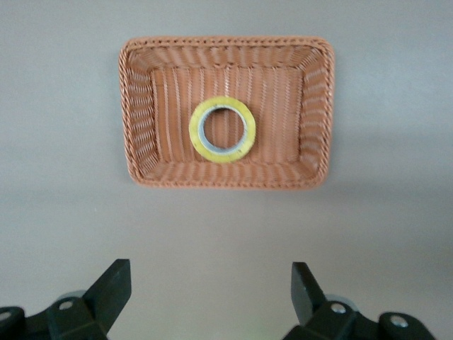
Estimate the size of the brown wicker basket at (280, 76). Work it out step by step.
Actual size: about 34.1 cm
Opposite edges: (123, 112), (331, 112)
Size in pixels = 331 - 123 = 208 px
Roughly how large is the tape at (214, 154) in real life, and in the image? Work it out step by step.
Actual size: about 11.1 cm
Opposite edges: (222, 96), (222, 162)
Size in pixels = 162 - 96 = 66 px
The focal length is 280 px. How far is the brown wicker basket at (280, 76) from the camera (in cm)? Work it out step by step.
Depth = focal length * actual size / size in pixels = 280 * 34.1 / 208 = 45.9 cm
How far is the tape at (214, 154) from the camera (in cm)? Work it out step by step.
Depth = focal length * actual size / size in pixels = 280 * 11.1 / 66 = 47.1 cm
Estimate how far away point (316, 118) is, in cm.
46.1
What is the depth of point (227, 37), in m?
0.427
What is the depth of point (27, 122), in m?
0.529
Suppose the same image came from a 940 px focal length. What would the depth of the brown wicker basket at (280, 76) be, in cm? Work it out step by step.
Depth = focal length * actual size / size in pixels = 940 * 34.1 / 208 = 154.1 cm
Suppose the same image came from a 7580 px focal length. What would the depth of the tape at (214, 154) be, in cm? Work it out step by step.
Depth = focal length * actual size / size in pixels = 7580 * 11.1 / 66 = 1274.8 cm
